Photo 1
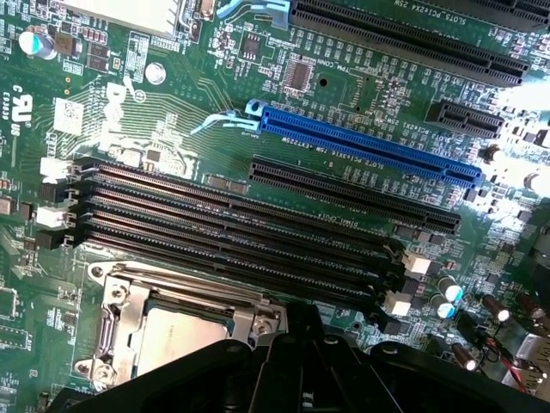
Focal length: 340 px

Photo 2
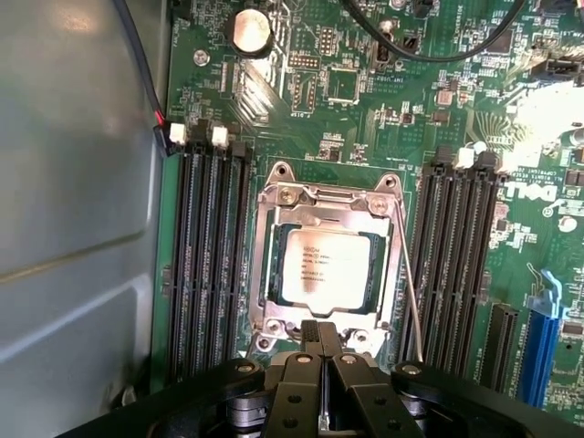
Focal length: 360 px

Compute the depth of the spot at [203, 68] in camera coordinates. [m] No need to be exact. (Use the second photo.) About 0.18 meters from the camera.
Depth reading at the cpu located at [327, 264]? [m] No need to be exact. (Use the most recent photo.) Maybe 0.18 meters.
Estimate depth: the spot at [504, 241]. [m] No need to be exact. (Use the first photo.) Estimated at 0.15 meters.
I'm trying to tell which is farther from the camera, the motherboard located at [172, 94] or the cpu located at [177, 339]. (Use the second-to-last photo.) Looks like the cpu.
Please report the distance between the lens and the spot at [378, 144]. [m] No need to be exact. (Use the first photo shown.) 0.13 meters.
